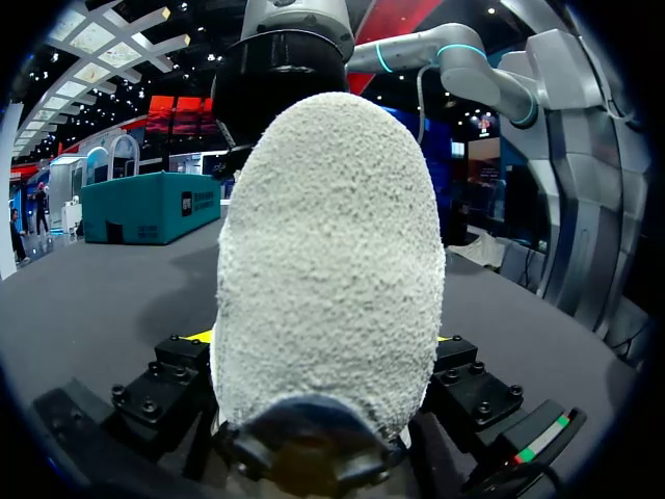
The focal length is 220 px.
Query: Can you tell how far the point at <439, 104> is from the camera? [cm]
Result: 461.1 cm
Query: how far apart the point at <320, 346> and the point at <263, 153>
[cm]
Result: 5.0 cm
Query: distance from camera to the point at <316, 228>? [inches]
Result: 1.9 in
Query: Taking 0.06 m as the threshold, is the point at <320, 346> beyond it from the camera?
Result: no
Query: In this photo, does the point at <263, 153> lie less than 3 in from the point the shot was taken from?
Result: yes
